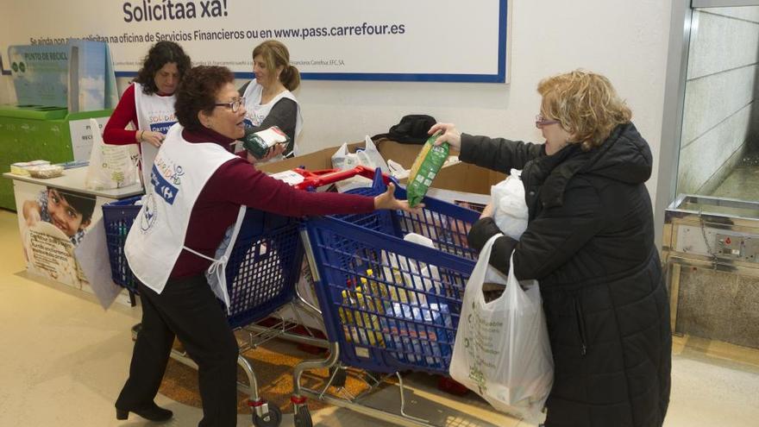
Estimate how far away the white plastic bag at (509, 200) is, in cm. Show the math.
Opposite edges: (507, 176), (518, 239)
Physical span ≈ 18.4 cm
Apparent span = √((518 - 507)² + (239 - 176)²) = 64 px
Focal length ≈ 660 px
Distance from the camera = focal length · physical span / apparent span = 660 · 18.4 / 64 = 189.7 cm
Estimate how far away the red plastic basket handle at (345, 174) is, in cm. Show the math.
Opposite edges: (296, 184), (392, 180)
Physical span ≈ 35.5 cm
Apparent span = √((392 - 296)² + (184 - 180)²) = 96 px
Distance from the camera = focal length · physical span / apparent span = 660 · 35.5 / 96 = 244.1 cm
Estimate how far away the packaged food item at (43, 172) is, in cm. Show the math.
Opposite edges: (28, 173), (63, 170)
Physical span ≈ 22.9 cm
Apparent span = √((63 - 28)² + (173 - 170)²) = 35 px
Distance from the camera = focal length · physical span / apparent span = 660 · 22.9 / 35 = 431.8 cm
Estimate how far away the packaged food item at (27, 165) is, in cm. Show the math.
Opposite edges: (10, 168), (50, 163)
Physical span ≈ 27.1 cm
Apparent span = √((50 - 10)² + (168 - 163)²) = 40 px
Distance from the camera = focal length · physical span / apparent span = 660 · 27.1 / 40 = 447.1 cm
